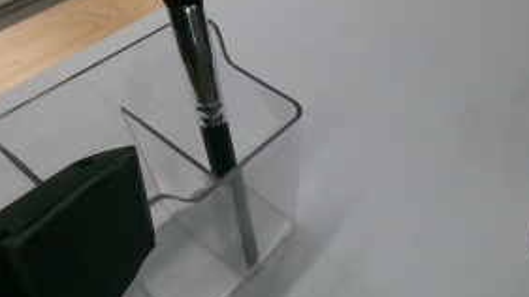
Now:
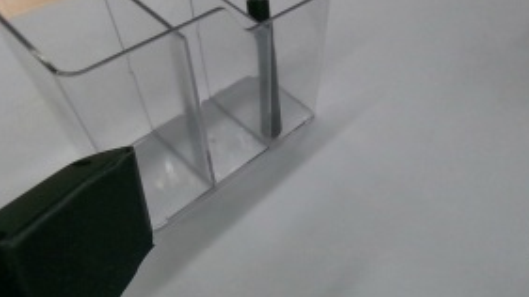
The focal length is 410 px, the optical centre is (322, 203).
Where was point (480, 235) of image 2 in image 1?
out of view
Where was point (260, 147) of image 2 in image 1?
[235, 279]
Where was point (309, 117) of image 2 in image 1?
[290, 228]
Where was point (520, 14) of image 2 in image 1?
[514, 62]
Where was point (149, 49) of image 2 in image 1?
hidden
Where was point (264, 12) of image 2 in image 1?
[224, 135]
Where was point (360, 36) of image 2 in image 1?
[341, 110]
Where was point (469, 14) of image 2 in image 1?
[459, 67]
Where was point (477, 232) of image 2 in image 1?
out of view
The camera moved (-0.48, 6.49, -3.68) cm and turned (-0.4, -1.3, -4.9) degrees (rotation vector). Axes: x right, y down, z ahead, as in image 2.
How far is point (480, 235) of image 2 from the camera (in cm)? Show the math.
Match in image 1: out of view, so can't triangulate
Estimated depth ≈ 22.5 cm
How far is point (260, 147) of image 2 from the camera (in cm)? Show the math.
Match in image 1: (235, 279)
Lens distortion: small
Without the rotation = (235, 279) rotated by (0.4, 1.3, 4.9) degrees = (239, 268)
Parallax in y = 268 - 147 = 121 px
Pixels from centre = 268 - 203 = 65 px
Depth = (focal length × move down - pixels from centre × move ahead) / parallax = (410 × 6.49 - 65 × (-3.68)) / 121 = (2660.9 - (-239.2)) / 121 = 2900.1 / 121 = 24.0 cm
